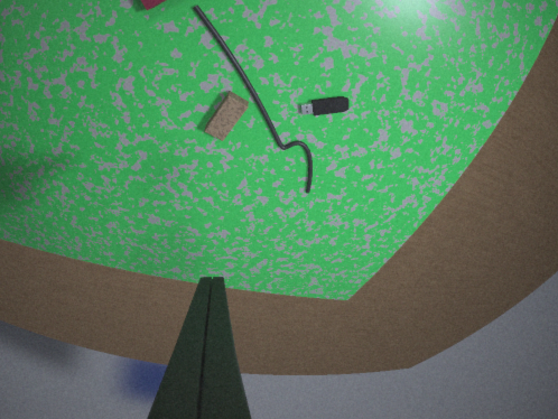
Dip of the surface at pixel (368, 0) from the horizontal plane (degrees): 0
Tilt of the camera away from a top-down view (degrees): 46
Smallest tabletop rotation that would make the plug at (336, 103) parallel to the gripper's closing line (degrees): 10
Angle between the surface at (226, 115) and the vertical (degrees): 90
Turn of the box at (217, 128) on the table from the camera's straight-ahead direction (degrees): 42
